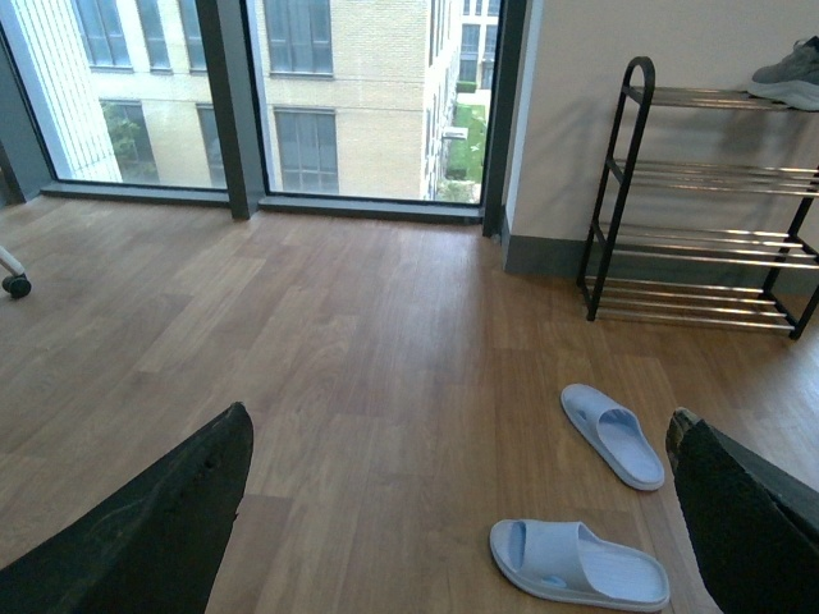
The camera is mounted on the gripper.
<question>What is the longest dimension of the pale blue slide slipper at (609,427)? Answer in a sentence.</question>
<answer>The estimated length of the pale blue slide slipper at (609,427) is 211 millimeters.</answer>
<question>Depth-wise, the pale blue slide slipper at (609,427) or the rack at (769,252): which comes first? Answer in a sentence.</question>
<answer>Comparing the pale blue slide slipper at (609,427) and the rack at (769,252), the smaller distance from the camera belongs to the pale blue slide slipper.</answer>
